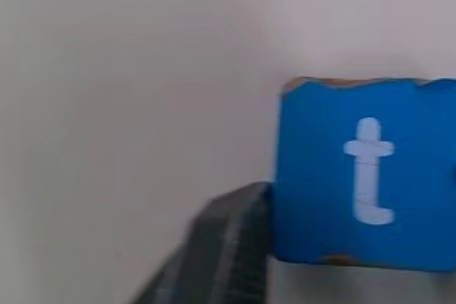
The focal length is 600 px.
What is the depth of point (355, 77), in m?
0.105
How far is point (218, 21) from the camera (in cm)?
10.7
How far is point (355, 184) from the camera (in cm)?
9.6
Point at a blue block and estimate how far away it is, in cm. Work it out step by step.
Position in the image: (370, 164)
Opposite edges: (370, 263), (372, 81)
Apparent size = √((372 - 370)² + (263 - 81)²) = 182 px
Physical size ≈ 2.9 cm
Distance = focal length × physical size / apparent size = 600 × 2.9 / 182 = 9.6 cm
